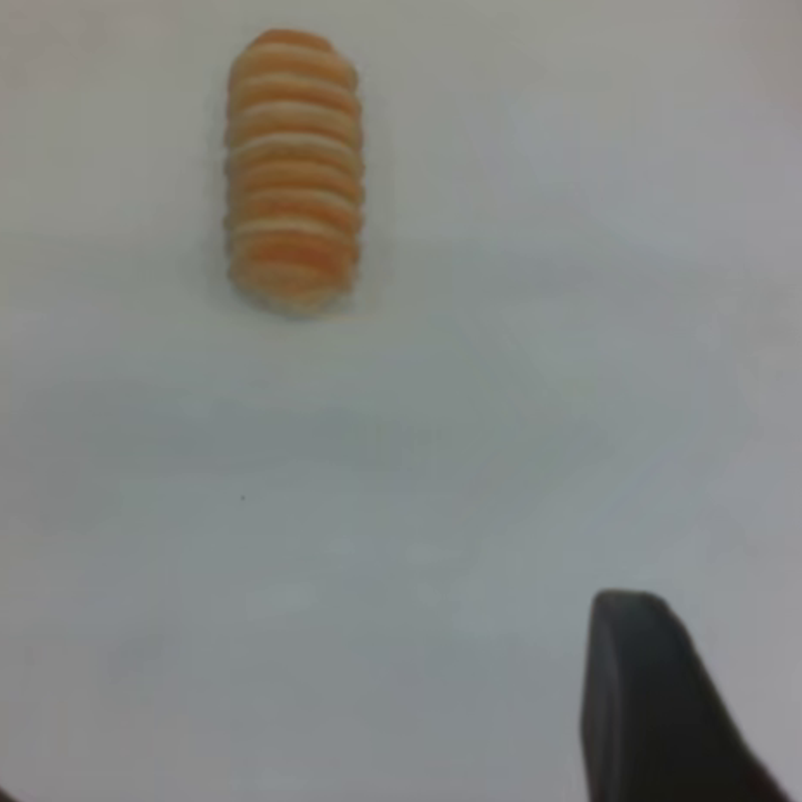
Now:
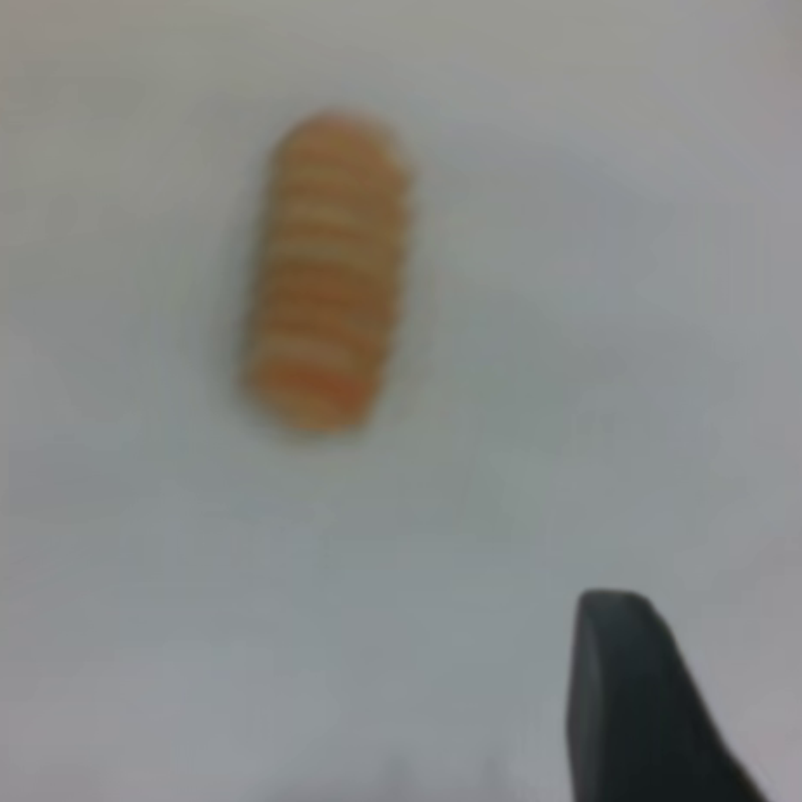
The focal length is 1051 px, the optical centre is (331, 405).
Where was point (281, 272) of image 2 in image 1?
[252, 167]
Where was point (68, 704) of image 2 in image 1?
[123, 566]
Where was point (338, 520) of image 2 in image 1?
[341, 379]
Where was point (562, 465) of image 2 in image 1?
[537, 302]
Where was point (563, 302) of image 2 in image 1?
[516, 166]
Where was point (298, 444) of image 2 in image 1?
[295, 321]
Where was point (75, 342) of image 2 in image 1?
[81, 267]
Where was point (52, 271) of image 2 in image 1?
[51, 212]
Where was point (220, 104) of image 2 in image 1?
[179, 52]
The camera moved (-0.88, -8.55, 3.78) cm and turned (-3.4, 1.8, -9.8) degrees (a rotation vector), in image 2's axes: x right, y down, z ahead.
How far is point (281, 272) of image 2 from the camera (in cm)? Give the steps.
Match in image 1: (252, 167)
Lens distortion: small
With the camera's turn undone = (252, 167) rotated by (3.4, -1.8, 9.8) degrees = (265, 87)
Shift in y = 87 − 272 = -185 px
Pixels from centre = 87 − 405 = -318 px
Depth = (focal length × move down − pixels from centre × move ahead) / shift = (1051 × (-8.55) − (-318) × 3.78) / (-185) = (-8986.05 − (-1202.04)) / (-185) = -7784.01 / (-185) = 42.1 cm
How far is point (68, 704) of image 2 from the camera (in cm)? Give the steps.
Match in image 1: (123, 566)
Lens distortion: small
With the camera's turn undone = (123, 566) rotated by (3.4, -1.8, 9.8) degrees = (71, 463)
Shift in y = 463 − 704 = -241 px
Pixels from centre = 463 − 405 = 58 px
Depth = (focal length × move down − pixels from centre × move ahead) / shift = (1051 × (-8.55) − 58 × 3.78) / (-241) = (-8986.05 − 219.24) / (-241) = -9205.29 / (-241) = 38.2 cm
